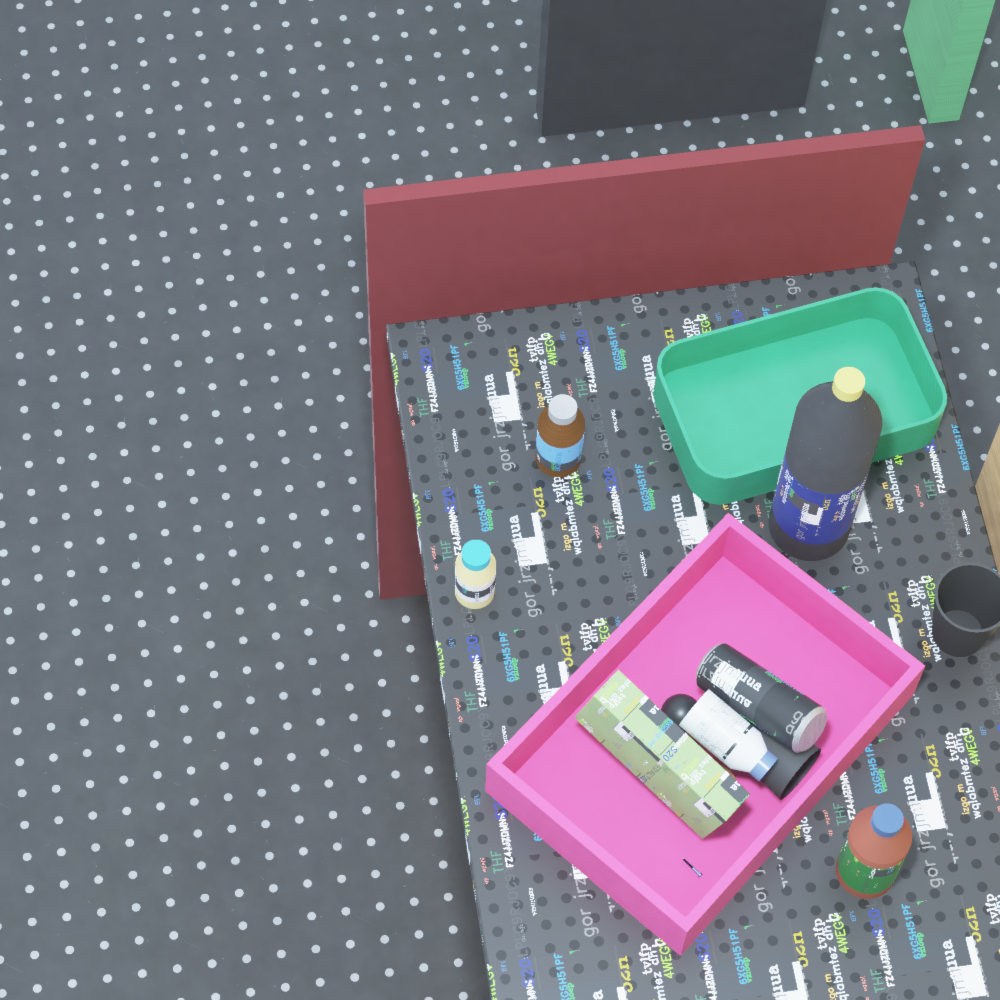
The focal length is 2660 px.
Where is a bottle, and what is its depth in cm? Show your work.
Location: (728, 736)
Edges: (694, 707), (767, 769)
Size in the image = √((767 - 694)² + (769 - 707)²) = 96 px
Physical size ≈ 9.5 cm
Depth = focal length · physical size / size in the image = 2660 · 9.5 / 96 = 263.2 cm
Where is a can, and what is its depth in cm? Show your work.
Location: (761, 697)
Edges: (702, 658), (819, 736)
Size in the image = √((819 - 702)² + (736 - 658)²) = 141 px
Physical size ≈ 14.1 cm
Depth = focal length · physical size / size in the image = 2660 · 14.1 / 141 = 266.0 cm
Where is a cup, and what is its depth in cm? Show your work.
Location: (966, 608)
Edges: (966, 563), (966, 655)
Size in the image = 655 - 563 = 92 px
Physical size ≈ 9.8 cm
Depth = focal length · physical size / size in the image = 2660 · 9.8 / 92 = 283.3 cm
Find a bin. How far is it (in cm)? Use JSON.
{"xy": [764, 377], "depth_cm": 294.4}
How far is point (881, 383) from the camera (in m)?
2.944
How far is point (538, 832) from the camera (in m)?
2.685
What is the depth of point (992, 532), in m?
3.543
